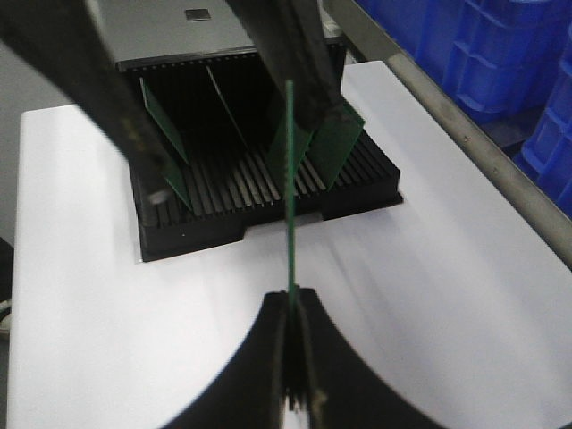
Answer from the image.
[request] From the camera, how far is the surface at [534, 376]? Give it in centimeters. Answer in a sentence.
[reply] The surface at [534, 376] appears at a camera distance of 35.2 cm.
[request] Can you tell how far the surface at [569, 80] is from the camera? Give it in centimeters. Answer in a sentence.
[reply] The surface at [569, 80] is at a depth of 38.2 cm.
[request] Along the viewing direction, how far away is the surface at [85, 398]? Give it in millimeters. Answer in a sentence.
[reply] The surface at [85, 398] lies at roughly 320 mm from the camera.
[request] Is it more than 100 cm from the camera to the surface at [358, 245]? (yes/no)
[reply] No.
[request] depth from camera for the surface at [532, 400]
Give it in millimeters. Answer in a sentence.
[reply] In this image, the depth of the surface at [532, 400] is roughly 340 mm.
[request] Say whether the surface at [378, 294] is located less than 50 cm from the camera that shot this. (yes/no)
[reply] Yes.
